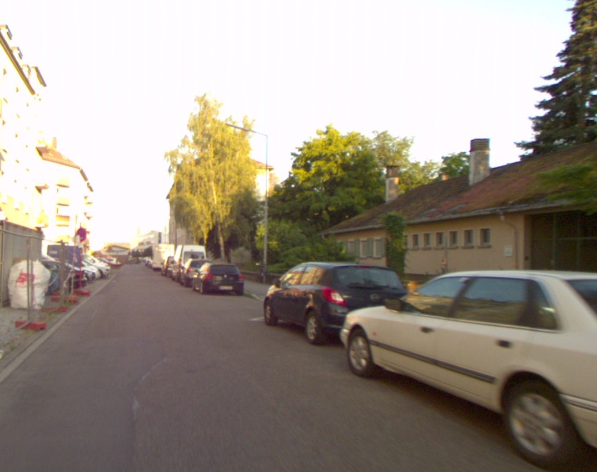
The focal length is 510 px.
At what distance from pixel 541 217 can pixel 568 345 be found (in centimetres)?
2031

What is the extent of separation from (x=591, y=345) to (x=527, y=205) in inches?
767

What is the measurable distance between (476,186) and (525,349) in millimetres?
26772

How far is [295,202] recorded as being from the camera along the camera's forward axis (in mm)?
48349

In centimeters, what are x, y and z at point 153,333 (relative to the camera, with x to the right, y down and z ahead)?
(-306, 205, 1028)

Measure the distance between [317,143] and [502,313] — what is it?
42996 millimetres

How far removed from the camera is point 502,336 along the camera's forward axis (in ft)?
17.4

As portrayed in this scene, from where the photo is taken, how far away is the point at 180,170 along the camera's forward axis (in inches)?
1859

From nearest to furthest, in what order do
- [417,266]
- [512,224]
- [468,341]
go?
[468,341]
[512,224]
[417,266]

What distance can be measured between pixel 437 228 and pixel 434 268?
6.57 ft

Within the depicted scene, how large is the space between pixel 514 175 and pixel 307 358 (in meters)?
22.3

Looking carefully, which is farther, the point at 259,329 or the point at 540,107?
the point at 540,107

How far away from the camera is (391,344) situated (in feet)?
19.9

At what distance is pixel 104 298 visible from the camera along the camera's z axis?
1893cm

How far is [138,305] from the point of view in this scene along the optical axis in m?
15.9

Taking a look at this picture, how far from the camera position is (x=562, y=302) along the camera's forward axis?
4609 millimetres

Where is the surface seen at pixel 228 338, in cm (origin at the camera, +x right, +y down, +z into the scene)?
(-143, 202, 1004)

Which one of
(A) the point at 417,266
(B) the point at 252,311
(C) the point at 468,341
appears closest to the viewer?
(C) the point at 468,341

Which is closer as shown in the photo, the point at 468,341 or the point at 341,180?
the point at 468,341

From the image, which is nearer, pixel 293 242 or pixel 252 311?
pixel 252 311

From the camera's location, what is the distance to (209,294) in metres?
21.3

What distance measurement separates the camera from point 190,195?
4554 cm

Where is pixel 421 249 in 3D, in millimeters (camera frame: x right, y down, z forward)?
(5822, 751, 30057)
